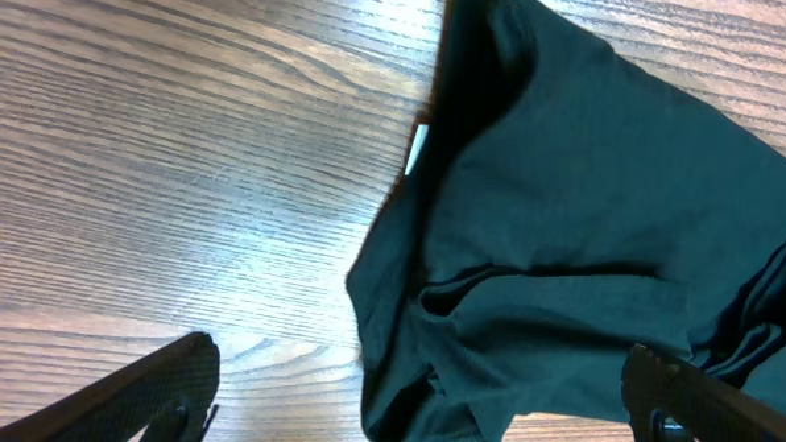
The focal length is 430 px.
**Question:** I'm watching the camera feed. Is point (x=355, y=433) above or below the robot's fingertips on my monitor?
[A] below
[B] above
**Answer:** A

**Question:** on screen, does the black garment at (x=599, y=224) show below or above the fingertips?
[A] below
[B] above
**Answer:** B

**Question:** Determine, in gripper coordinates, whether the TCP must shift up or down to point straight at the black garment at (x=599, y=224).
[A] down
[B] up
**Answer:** A

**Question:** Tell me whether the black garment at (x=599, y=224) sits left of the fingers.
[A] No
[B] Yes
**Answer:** A

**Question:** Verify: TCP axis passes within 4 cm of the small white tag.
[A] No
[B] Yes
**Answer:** B

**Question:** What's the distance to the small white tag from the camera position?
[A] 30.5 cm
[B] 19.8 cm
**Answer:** B

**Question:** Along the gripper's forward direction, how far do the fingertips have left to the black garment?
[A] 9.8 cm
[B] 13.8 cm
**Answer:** B

